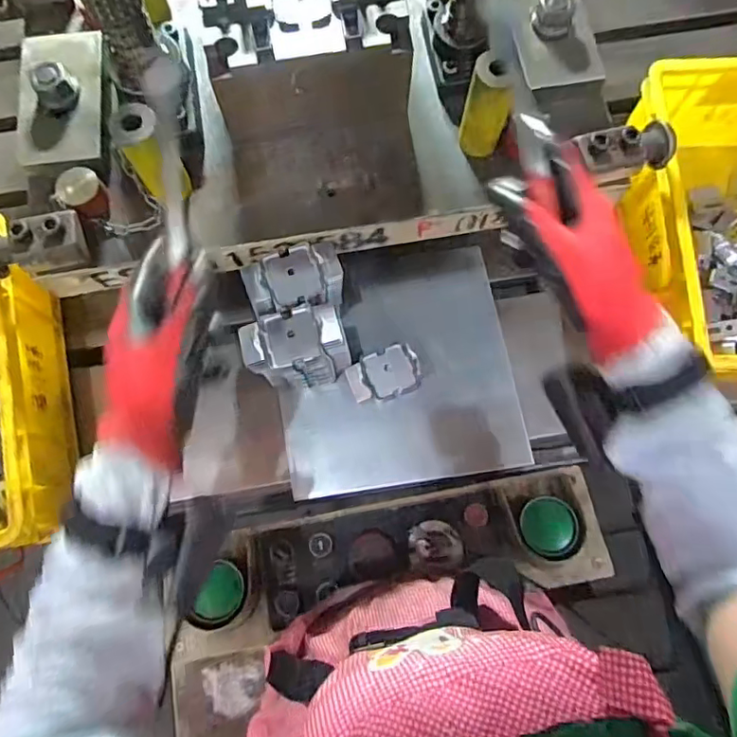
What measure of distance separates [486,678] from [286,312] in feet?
1.155

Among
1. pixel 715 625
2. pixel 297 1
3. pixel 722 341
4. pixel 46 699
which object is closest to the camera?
pixel 46 699

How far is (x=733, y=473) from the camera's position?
0.358 meters

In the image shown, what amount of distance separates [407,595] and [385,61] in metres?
0.502

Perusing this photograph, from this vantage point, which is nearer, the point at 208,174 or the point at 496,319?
the point at 208,174

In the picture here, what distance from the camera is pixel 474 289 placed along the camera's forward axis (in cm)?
64.9

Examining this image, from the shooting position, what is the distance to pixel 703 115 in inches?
26.09

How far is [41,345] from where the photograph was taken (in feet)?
1.970

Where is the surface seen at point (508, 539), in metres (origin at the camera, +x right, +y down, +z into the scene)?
(0.178, 0.218, 0.712)

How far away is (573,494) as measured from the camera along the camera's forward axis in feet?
2.389

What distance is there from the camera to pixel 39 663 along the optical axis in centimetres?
32.9

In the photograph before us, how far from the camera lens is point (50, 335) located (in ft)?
2.048

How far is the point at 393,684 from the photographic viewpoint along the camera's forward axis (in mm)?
297

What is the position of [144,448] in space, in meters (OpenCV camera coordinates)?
(-0.137, 0.049, 0.343)

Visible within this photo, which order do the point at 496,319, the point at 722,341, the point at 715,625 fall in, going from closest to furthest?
the point at 715,625 → the point at 722,341 → the point at 496,319

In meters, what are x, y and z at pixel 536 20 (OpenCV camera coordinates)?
(0.170, -0.353, 0.567)

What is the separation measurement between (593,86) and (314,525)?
1.933ft

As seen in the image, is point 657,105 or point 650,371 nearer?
point 650,371

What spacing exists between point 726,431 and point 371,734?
11.22 inches

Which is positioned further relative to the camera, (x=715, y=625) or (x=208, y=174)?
(x=208, y=174)

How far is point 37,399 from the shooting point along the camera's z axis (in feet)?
1.890

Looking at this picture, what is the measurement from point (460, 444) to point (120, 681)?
1.307 ft

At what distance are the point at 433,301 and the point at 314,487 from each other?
25.5 cm
